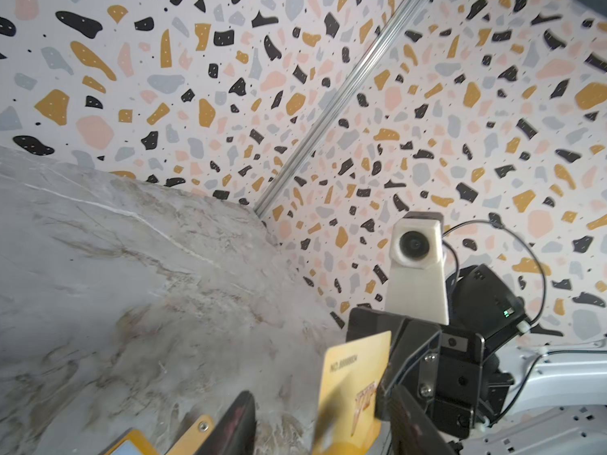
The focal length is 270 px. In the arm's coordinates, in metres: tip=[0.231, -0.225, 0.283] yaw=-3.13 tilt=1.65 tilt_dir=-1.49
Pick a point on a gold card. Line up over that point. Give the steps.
Gold card: pixel (355, 362)
Spot straight below the gripper: (319, 409)
Offset right in the image ~ 0.011 m
Offset up in the image ~ 0.021 m
Image right, in the arm's axes = (cos(yaw), sin(yaw)) = (cos(-3.13), sin(-3.13)) = (-1.000, -0.012)
Image up, in the arm's axes = (-sin(yaw), cos(yaw)) = (0.012, -1.000)
Move = offset right * image right + offset up * image up = 0.011 * (-1.000, -0.012) + 0.021 * (0.012, -1.000) = (-0.011, -0.021) m
New position = tip + move = (0.231, -0.225) + (-0.011, -0.021) = (0.220, -0.246) m
Distance to move = sqrt((-0.011)**2 + (-0.021)**2) = 0.024 m
Lined up already (within 0.02 m)? 0.024 >= 0.02, so no
